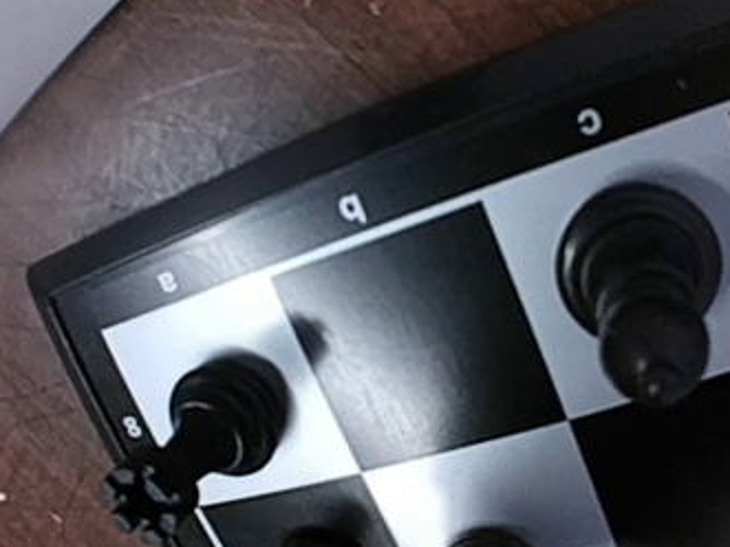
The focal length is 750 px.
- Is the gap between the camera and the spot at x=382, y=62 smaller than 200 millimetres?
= Yes
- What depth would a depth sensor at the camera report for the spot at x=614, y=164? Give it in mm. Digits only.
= 84
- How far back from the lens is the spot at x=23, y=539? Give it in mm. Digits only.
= 167
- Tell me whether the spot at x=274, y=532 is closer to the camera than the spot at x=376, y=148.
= No
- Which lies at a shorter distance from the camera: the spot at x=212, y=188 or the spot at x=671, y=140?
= spot at x=671, y=140
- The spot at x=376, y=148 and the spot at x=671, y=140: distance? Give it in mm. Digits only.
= 36
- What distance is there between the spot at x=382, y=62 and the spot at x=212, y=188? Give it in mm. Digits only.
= 30
